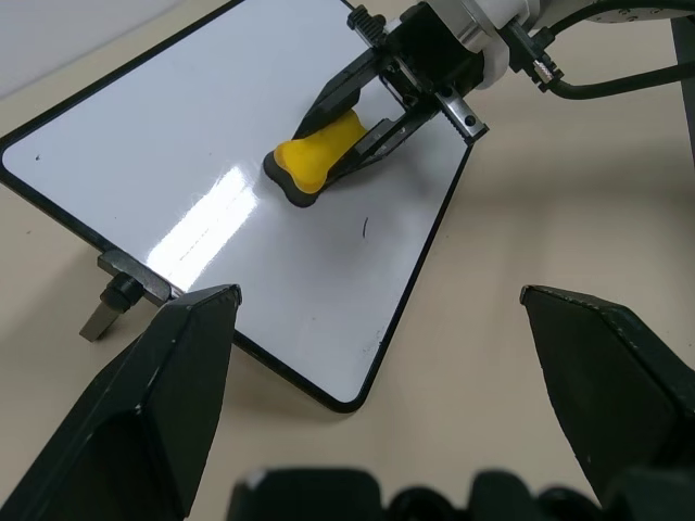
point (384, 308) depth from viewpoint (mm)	245
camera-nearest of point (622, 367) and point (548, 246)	point (622, 367)
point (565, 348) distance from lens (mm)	85
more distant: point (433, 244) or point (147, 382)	point (433, 244)
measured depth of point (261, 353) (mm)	197
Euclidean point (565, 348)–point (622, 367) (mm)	17
